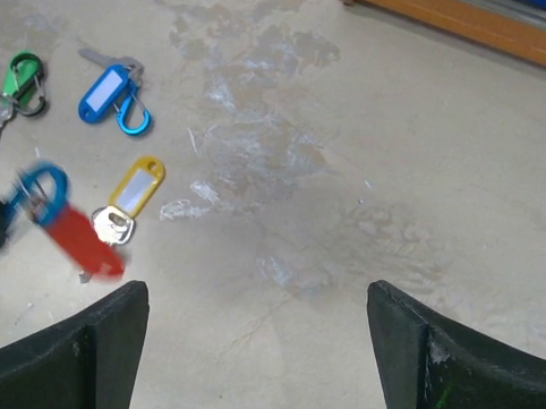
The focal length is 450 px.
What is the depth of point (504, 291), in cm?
26.9
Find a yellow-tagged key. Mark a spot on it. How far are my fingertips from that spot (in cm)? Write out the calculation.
Where the fingertips would meet: at (256, 291), depth: about 15.0 cm
Yellow-tagged key: at (145, 175), depth: about 30.4 cm
Forward = object depth - fingertip depth = 30.4 - 15.0 = 15.4 cm
Right of the fingertips: about -7.7 cm
Down from the fingertips: about -6.3 cm
Total distance = sqrt(forward^2 + right^2 + down^2) = sqrt(15.4^2 + (-7.7)^2 + (-6.3)^2) = 18.3 cm
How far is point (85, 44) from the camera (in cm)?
33.6
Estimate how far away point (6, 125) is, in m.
0.33
